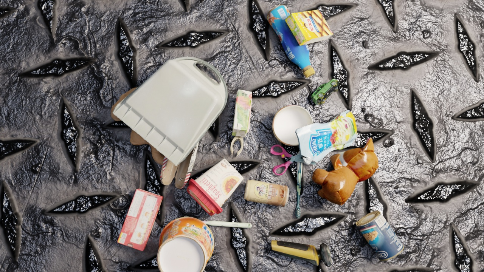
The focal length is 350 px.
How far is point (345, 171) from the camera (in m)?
0.881
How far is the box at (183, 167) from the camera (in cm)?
94.9
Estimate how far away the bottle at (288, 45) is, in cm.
100.2
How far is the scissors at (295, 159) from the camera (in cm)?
97.7
